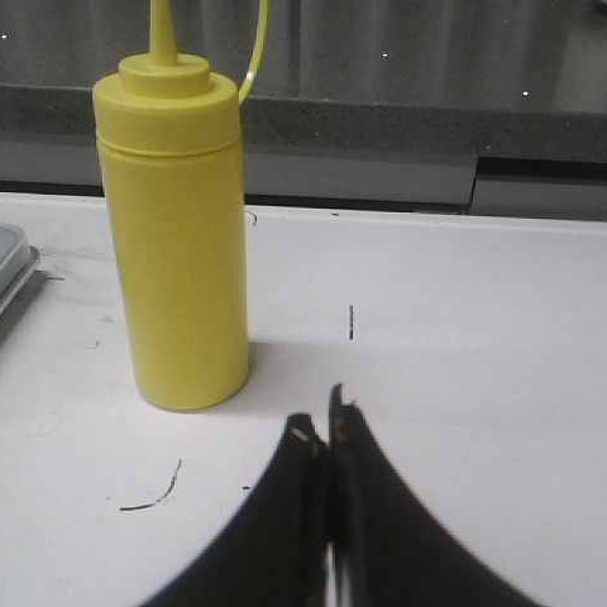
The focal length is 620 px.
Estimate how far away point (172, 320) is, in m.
0.299
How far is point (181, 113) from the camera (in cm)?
25.0
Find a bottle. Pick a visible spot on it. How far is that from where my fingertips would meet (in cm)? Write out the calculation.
Where the fingertips would meet: pixel (331, 460), depth ≈ 11.7 cm
Bottle: pixel (168, 113), depth ≈ 24.9 cm
Forward = object depth - fingertip depth = 24.9 - 11.7 = 13.2 cm
Right of the fingertips ≈ -6.1 cm
Down from the fingertips ≈ -10.2 cm
Distance = sqrt(forward^2 + right^2 + down^2) = sqrt(13.2^2 + (-6.1)^2 + (-10.2)^2) = 17.8 cm
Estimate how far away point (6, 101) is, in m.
0.495
